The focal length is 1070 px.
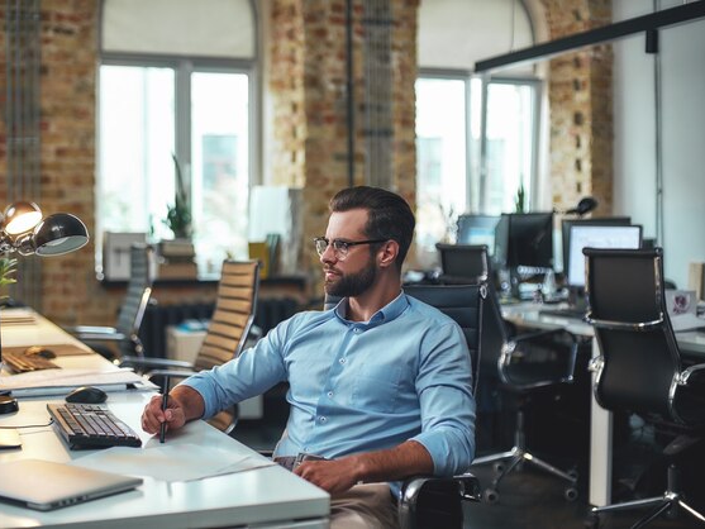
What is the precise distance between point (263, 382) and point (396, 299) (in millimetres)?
408

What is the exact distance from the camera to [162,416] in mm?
2361

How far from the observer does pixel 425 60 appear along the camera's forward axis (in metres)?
8.30

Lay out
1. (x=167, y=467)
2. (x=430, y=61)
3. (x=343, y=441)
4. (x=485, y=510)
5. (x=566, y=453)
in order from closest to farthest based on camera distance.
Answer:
(x=167, y=467) → (x=343, y=441) → (x=485, y=510) → (x=566, y=453) → (x=430, y=61)

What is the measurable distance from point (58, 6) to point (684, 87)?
4339mm

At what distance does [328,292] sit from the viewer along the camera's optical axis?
2.65 m

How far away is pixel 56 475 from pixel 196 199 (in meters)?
5.71

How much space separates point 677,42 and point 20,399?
615 cm

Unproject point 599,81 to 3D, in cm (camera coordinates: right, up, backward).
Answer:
(191, 142, -835)

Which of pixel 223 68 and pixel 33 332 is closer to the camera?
pixel 33 332

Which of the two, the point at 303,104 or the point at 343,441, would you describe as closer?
the point at 343,441

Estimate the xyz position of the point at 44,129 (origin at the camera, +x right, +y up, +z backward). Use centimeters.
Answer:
(-189, 83, -659)

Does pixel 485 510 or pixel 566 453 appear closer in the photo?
pixel 485 510

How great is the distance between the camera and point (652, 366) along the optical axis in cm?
416

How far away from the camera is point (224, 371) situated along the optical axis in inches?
106

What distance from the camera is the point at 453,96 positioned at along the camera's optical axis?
840 centimetres

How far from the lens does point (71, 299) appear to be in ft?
22.0

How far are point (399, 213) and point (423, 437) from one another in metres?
0.60

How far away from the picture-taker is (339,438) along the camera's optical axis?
2.46 m

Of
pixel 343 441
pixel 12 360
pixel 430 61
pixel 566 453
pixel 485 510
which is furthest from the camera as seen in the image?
pixel 430 61

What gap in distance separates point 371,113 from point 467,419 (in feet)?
17.5

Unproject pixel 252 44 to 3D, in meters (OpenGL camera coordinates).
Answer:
(-0.71, 1.57, -7.67)

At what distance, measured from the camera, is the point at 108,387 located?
302 centimetres
